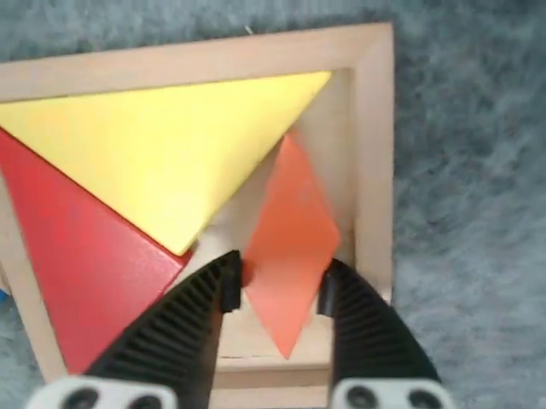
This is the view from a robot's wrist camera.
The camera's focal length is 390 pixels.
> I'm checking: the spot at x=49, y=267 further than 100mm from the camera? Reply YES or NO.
YES
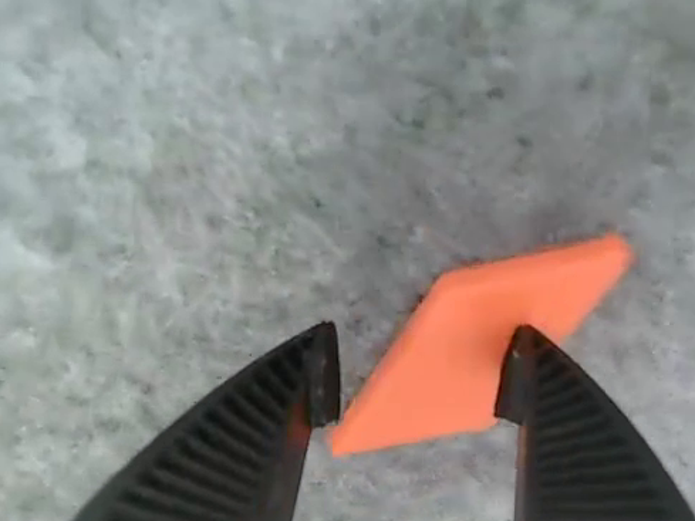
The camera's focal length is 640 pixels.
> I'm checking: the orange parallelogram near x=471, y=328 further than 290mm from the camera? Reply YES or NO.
NO
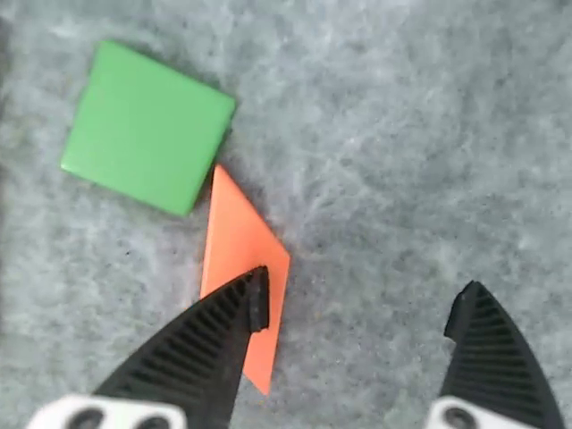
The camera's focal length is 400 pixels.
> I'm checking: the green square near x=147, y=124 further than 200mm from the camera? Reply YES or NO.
NO
